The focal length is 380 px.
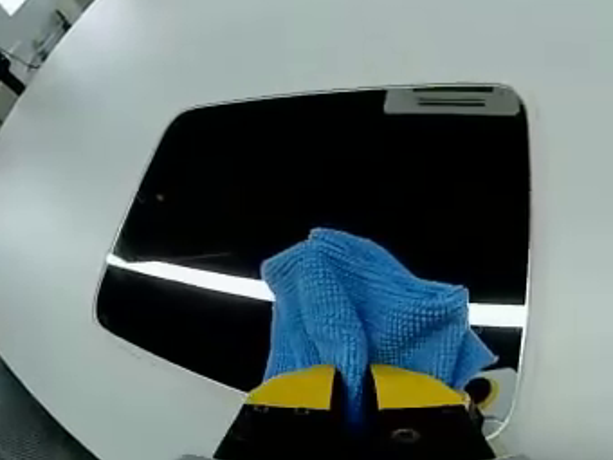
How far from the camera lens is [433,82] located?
0.18 metres

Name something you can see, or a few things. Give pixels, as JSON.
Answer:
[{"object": "dark mirror", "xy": [330, 192]}]

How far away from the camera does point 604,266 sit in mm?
113

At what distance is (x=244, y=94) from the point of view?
0.795 feet

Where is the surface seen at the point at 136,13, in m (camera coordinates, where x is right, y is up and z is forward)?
(-0.268, 0.323, 0.468)

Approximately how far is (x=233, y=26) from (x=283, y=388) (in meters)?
0.31

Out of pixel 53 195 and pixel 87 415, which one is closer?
pixel 87 415

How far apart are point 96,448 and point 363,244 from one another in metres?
0.20

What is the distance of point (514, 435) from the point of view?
0.343ft

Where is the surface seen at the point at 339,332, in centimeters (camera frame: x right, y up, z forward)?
(1.0, -3.2, 11.4)

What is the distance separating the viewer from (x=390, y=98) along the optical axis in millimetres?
182

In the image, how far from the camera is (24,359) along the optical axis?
0.23m

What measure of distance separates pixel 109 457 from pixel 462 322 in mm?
200

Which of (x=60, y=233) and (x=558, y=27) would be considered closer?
(x=558, y=27)

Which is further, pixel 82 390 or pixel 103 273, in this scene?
pixel 103 273

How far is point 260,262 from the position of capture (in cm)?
17.3

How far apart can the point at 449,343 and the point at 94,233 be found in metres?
0.25

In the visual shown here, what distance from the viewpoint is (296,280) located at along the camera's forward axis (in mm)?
135
